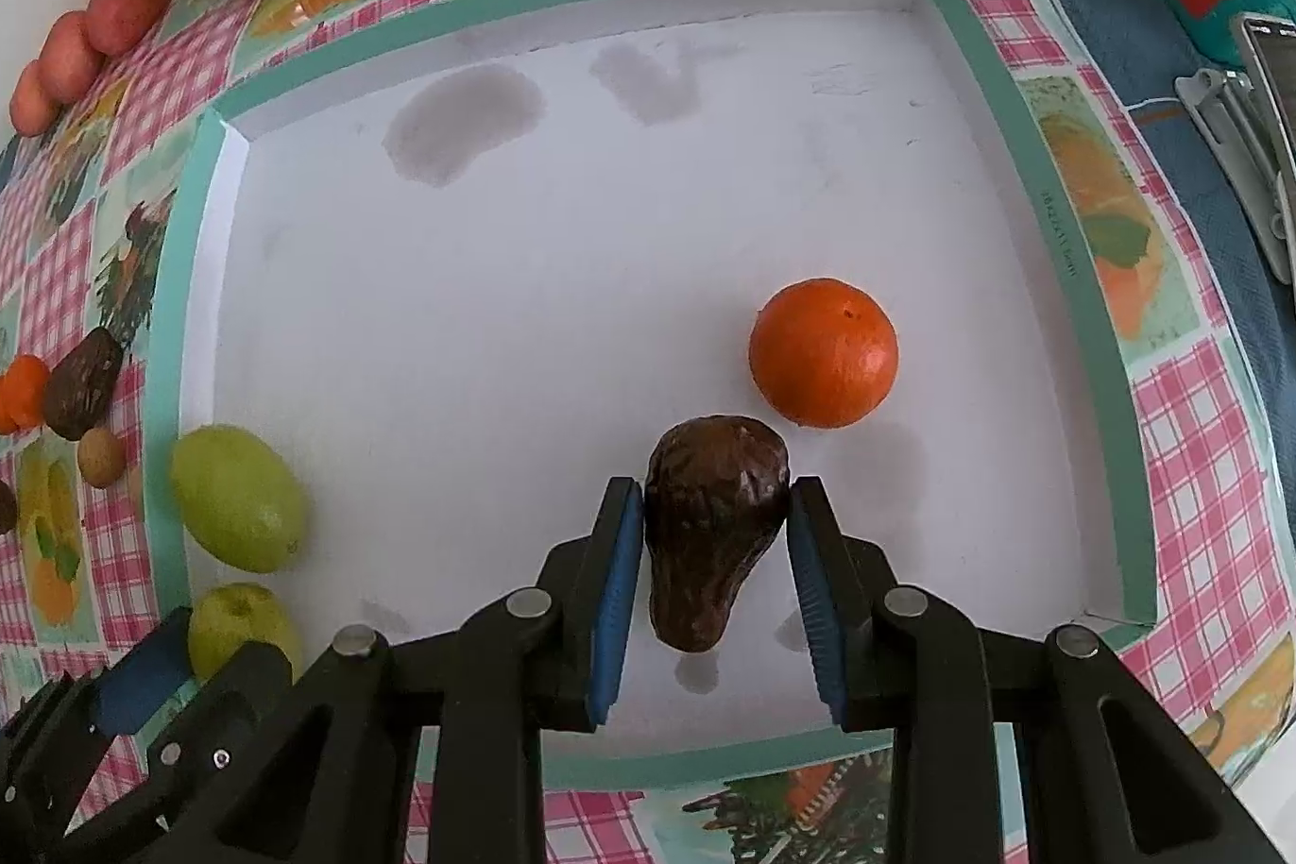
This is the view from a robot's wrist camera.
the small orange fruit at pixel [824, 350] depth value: 12.6 centimetres.
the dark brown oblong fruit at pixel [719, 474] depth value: 11.3 centimetres.
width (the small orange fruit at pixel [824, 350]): 3.5 centimetres.
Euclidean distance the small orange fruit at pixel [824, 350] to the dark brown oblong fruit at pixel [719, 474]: 3.6 centimetres.
